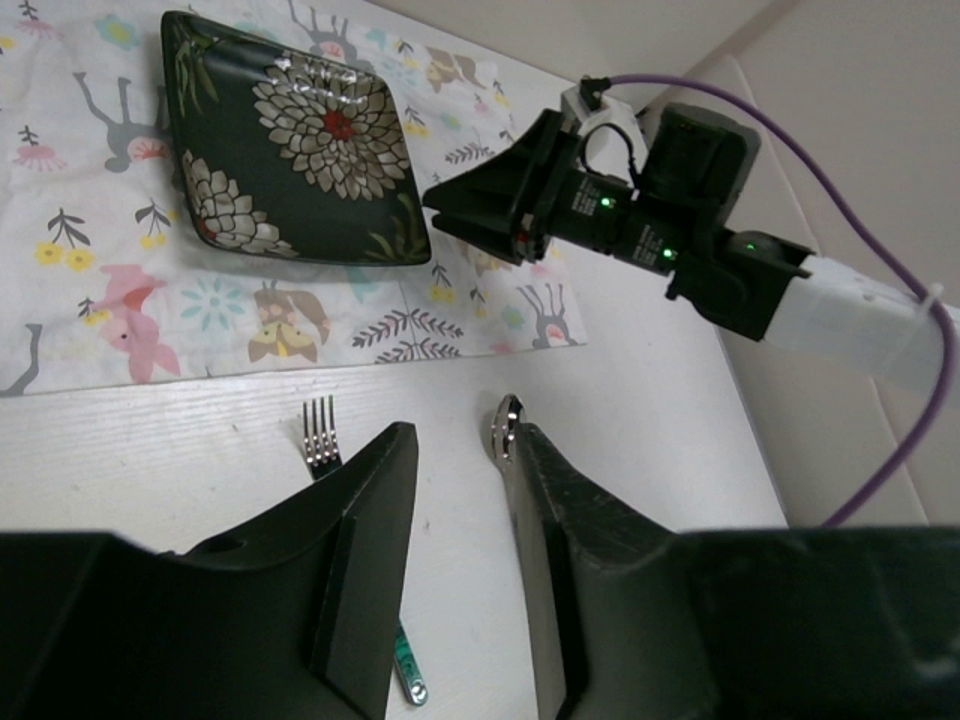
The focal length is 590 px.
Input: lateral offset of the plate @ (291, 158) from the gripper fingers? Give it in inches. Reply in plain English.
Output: The left-right offset of the plate @ (291, 158) with respect to the end effector is 5.7 in to the left.
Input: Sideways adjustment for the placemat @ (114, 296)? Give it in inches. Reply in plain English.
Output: The side-to-side move that centers the gripper on the placemat @ (114, 296) is 8.4 in to the left.
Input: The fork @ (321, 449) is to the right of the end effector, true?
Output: No
